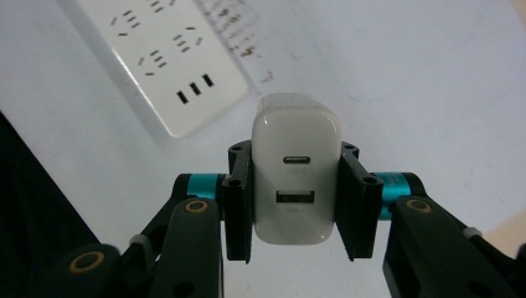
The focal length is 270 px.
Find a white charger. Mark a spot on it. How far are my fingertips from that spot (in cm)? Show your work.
Where the fingertips would meet: at (283, 164), depth ≈ 11.2 cm
White charger: at (297, 138), depth ≈ 9.1 cm
Ahead = object depth − fingertip depth = 9.1 − 11.2 = -2.1 cm
Right of the fingertips ≈ 0.3 cm
Down from the fingertips ≈ -1.0 cm
Total distance = √(ahead² + right² + down²) = √((-2.1)² + 0.3² + (-1.0)²) = 2.3 cm
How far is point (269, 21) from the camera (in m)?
0.274
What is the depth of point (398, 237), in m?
0.068
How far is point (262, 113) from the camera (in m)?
0.091
